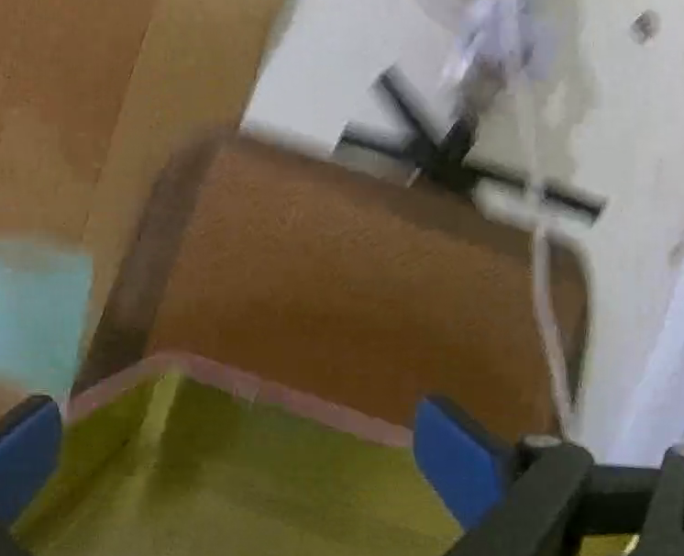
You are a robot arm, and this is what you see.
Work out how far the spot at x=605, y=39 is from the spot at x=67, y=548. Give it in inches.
22.2 in.
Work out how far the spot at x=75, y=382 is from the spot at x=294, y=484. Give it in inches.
7.0 in.
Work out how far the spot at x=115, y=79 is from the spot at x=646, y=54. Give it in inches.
18.4 in.
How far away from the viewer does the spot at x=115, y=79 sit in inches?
19.7 in.
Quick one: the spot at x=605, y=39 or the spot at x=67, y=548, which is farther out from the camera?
The spot at x=605, y=39.
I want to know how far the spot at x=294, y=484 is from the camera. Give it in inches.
15.5 in.
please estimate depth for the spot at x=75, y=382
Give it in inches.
17.8 in.
